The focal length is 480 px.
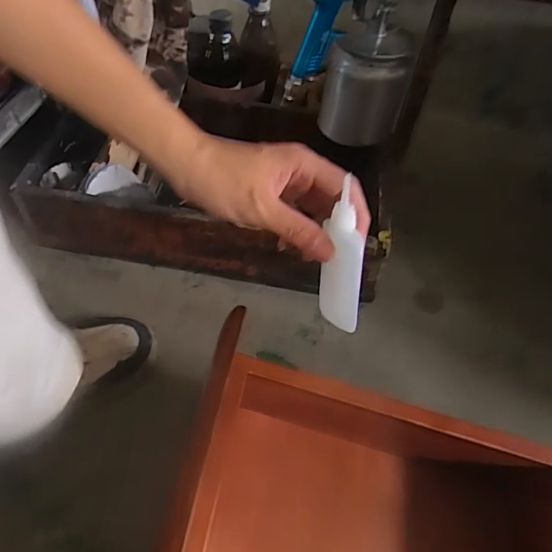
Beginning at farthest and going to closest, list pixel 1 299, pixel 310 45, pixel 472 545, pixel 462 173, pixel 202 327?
pixel 462 173 → pixel 202 327 → pixel 472 545 → pixel 310 45 → pixel 1 299

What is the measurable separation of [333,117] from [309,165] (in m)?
0.287

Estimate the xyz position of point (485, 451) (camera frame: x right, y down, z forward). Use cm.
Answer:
(17.4, 14.4, 45.0)

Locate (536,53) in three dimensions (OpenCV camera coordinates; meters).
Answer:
(0.551, -0.479, 1.039)

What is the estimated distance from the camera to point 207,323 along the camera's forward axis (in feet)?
2.044

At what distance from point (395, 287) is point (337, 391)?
262 millimetres

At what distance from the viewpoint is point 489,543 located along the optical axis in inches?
21.00

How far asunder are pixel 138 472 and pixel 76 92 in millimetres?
402

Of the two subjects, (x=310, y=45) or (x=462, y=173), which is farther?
(x=462, y=173)

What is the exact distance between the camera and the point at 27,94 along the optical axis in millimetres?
622

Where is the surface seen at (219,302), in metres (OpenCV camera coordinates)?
(-0.077, 0.031, 0.637)

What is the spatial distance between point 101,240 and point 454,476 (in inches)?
19.54

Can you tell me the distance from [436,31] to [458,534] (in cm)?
51.8

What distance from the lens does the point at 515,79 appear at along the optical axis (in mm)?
1022

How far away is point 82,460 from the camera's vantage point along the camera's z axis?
1.713ft

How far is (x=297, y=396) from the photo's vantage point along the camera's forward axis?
1.492ft

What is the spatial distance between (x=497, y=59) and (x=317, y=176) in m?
0.893

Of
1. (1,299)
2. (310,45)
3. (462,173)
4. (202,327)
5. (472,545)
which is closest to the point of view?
(1,299)

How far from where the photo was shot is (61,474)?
0.512m

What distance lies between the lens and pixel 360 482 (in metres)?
0.501

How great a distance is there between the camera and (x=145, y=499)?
525mm

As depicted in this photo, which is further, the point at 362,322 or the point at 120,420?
the point at 362,322

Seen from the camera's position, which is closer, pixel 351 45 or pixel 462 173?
pixel 351 45
